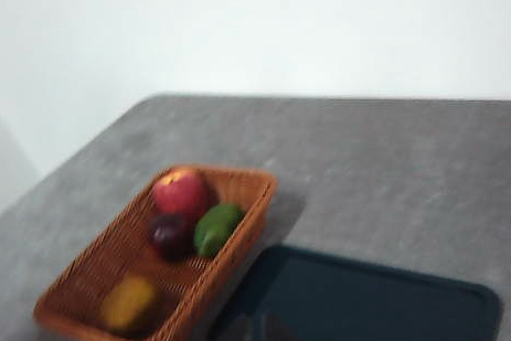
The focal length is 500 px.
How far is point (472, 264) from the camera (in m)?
0.524
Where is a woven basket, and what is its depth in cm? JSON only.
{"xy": [231, 248], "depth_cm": 55.0}
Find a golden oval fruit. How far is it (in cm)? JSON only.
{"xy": [129, 304], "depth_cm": 52.6}
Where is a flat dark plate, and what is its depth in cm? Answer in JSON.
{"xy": [378, 340], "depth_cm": 48.1}
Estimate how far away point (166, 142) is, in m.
0.902
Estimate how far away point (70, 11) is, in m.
1.012
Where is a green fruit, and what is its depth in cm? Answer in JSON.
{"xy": [216, 227], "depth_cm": 58.6}
